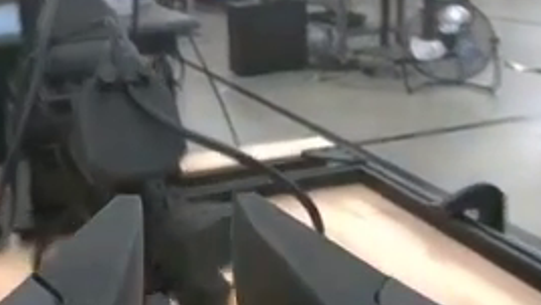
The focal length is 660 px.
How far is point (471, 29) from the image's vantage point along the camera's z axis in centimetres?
469.9

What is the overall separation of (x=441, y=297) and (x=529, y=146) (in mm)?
3178

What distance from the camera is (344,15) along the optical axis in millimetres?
5297

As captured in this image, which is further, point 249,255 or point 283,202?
point 283,202

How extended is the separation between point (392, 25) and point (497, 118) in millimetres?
1412

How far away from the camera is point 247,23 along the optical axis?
492.2cm

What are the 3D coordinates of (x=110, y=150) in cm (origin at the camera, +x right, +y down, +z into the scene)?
(-9.1, -0.1, 36.4)

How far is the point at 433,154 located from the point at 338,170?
272.1 centimetres

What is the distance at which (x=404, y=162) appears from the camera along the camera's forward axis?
337.3 cm

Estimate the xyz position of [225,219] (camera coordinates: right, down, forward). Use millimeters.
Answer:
(-29, 40, 405)

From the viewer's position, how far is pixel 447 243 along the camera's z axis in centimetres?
68.9

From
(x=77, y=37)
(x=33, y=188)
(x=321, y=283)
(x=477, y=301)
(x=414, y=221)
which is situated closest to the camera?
(x=321, y=283)

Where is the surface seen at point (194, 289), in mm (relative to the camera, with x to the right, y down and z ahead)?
(-51, 89, 435)

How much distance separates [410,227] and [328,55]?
4583mm

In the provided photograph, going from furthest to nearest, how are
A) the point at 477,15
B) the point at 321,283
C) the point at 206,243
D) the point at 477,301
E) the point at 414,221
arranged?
the point at 477,15
the point at 414,221
the point at 477,301
the point at 206,243
the point at 321,283

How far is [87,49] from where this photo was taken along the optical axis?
0.45 m

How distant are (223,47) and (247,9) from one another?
0.45 metres

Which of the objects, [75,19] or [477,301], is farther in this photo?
[477,301]

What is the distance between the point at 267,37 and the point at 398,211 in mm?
4371

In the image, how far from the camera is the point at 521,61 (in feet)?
16.02

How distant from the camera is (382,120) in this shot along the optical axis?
12.871ft

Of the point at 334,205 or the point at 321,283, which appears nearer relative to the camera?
the point at 321,283

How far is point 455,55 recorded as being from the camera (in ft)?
15.49
